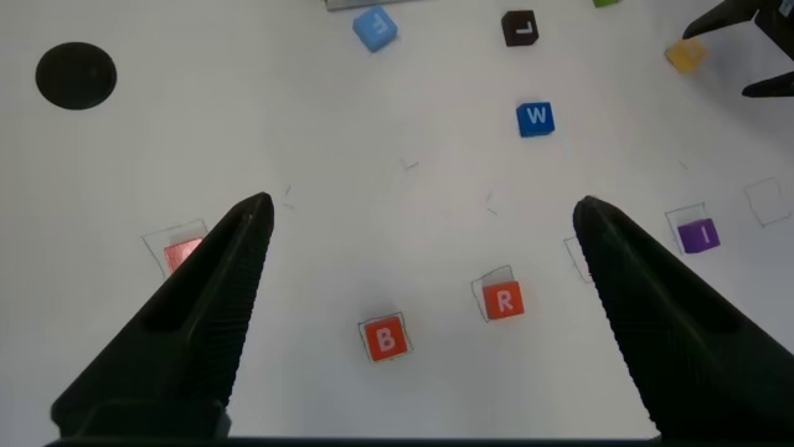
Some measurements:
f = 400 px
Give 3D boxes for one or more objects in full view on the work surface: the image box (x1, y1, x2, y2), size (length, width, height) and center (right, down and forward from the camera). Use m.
- red letter block: [483, 281, 524, 319], [0.032, 0.030, 0.016], [0.094, 0.069, 0.365] m
- blue letter block: [517, 103, 556, 138], [0.033, 0.030, 0.017], [0.134, -0.099, 0.393] m
- purple letter block: [679, 219, 721, 253], [0.031, 0.031, 0.017], [0.310, 0.014, 0.416] m

